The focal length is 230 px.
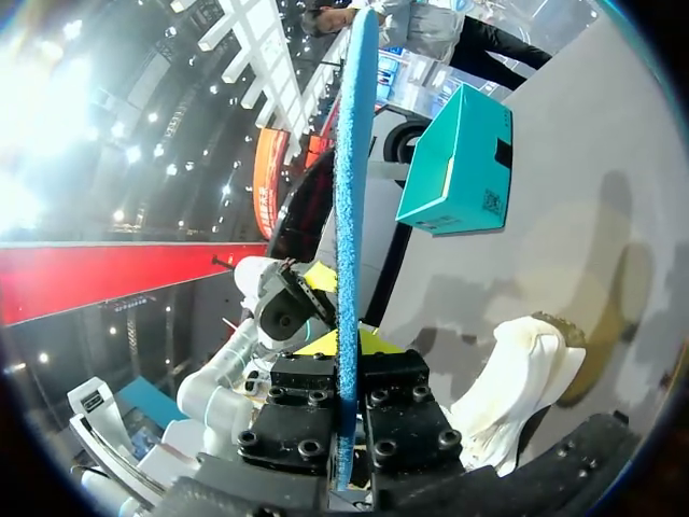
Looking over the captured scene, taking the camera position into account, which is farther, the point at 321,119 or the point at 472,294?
the point at 321,119

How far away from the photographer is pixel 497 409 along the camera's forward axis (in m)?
0.14

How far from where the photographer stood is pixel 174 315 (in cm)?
485.6

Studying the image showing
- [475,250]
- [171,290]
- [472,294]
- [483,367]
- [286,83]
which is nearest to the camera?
[483,367]

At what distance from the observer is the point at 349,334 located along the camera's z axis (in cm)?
6.9

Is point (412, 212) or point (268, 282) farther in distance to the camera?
point (412, 212)

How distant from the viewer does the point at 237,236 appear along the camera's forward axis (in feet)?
20.18

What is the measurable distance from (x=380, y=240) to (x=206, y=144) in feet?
16.39

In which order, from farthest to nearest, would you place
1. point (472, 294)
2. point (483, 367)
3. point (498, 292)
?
point (472, 294) → point (498, 292) → point (483, 367)

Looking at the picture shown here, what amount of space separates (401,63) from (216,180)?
6.13m

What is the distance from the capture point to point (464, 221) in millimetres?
433

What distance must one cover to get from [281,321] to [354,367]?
25.8 centimetres

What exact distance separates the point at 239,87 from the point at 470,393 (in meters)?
7.07

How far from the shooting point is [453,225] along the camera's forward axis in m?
0.51

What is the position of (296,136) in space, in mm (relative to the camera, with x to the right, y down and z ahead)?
(-1586, -3343, 6142)

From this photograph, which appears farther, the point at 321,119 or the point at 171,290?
the point at 321,119

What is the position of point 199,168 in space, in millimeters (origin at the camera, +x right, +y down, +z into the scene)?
(-3735, -1981, 4563)

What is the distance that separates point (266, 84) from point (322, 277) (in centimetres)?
717.1

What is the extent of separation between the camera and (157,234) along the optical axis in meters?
3.93

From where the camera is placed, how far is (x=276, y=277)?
13.94 inches

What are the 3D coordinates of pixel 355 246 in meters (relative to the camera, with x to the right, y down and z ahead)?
(0.002, -0.001, 0.067)

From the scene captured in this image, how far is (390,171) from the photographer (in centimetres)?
83.9

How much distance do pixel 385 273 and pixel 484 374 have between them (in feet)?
8.41
